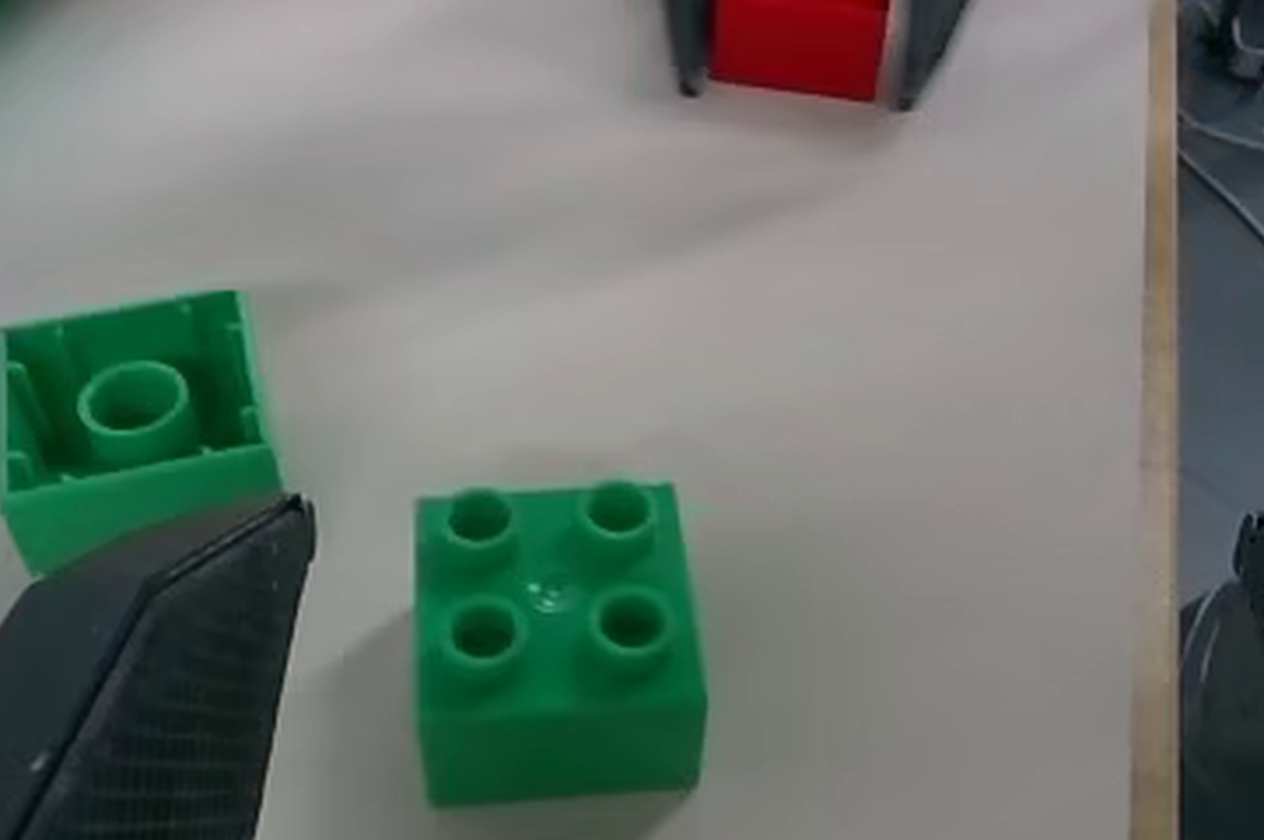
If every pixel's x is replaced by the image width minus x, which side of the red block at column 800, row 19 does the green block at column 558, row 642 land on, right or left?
right
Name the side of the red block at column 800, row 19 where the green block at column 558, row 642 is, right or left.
left
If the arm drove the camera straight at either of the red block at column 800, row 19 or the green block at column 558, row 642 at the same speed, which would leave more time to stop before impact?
the red block
